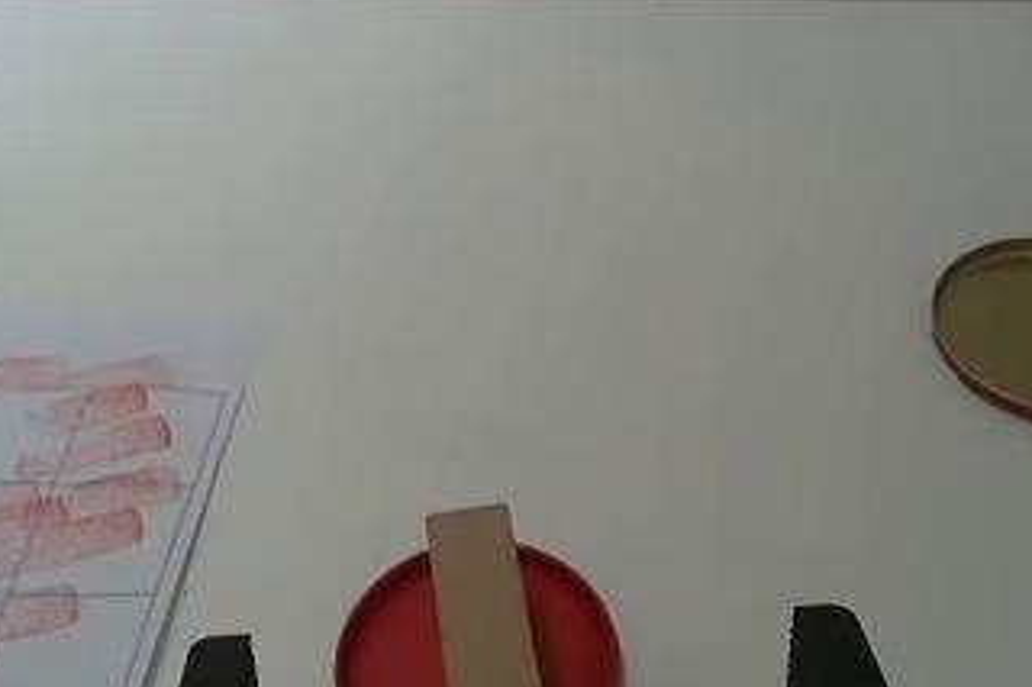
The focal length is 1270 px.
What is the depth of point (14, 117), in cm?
41.9
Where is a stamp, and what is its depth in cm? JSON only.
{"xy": [485, 633], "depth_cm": 25.2}
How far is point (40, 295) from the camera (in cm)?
37.2
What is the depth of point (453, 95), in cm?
41.1
